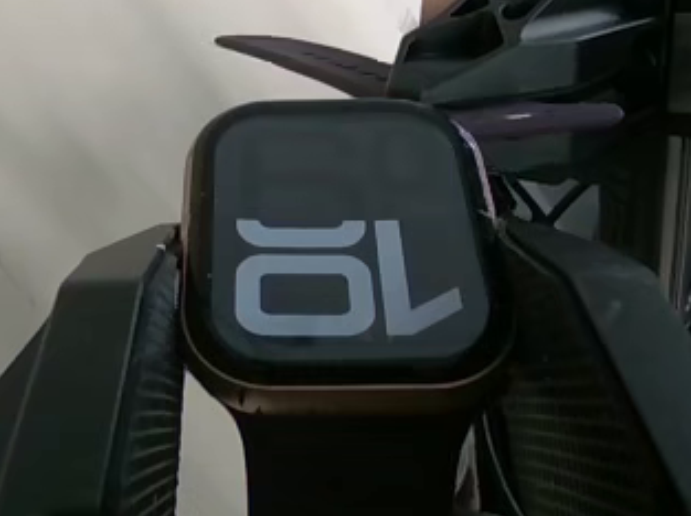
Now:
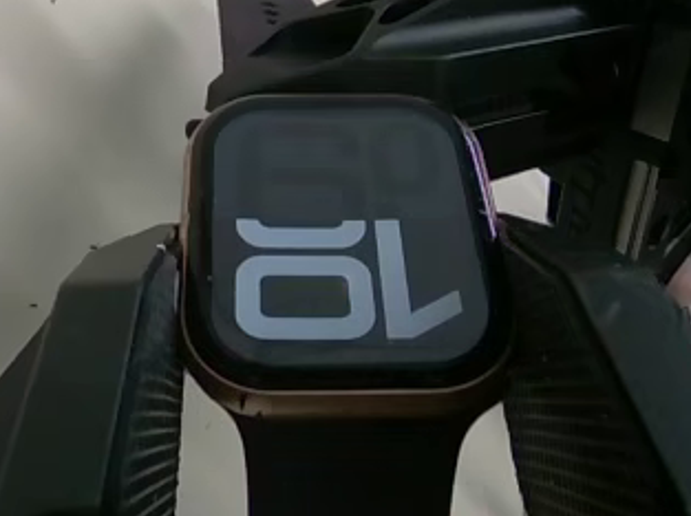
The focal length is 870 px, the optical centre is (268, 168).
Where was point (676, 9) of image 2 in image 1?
moved
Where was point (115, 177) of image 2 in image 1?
out of view
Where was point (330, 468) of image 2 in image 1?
on the gripper
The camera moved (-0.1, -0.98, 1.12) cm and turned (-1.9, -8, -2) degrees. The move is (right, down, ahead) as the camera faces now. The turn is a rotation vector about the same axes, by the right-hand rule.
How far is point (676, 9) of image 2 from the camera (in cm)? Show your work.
Same point in image 1: it moved, so can't triangulate
Depth by eye ≈ 13.1 cm
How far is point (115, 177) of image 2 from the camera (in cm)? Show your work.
Same point in image 1: out of view, so can't triangulate
Depth by eye ≈ 17.9 cm
